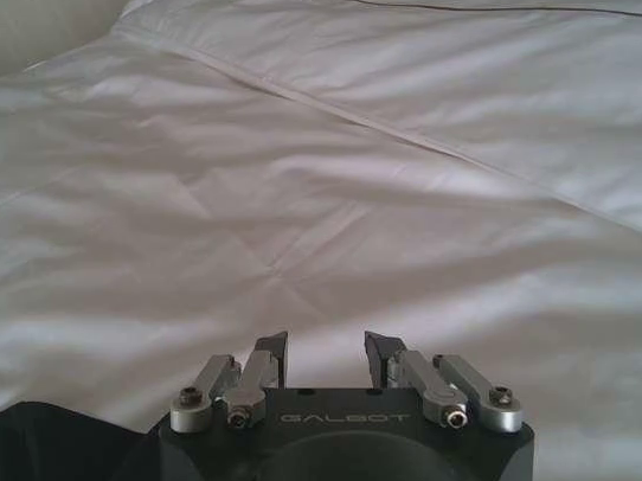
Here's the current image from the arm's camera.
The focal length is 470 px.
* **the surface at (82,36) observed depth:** 276.4 centimetres
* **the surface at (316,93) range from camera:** 56.8 centimetres
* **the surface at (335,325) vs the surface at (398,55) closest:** the surface at (335,325)
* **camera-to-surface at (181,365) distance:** 32.3 centimetres
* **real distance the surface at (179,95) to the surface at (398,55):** 36.4 centimetres
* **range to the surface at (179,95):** 71.3 centimetres
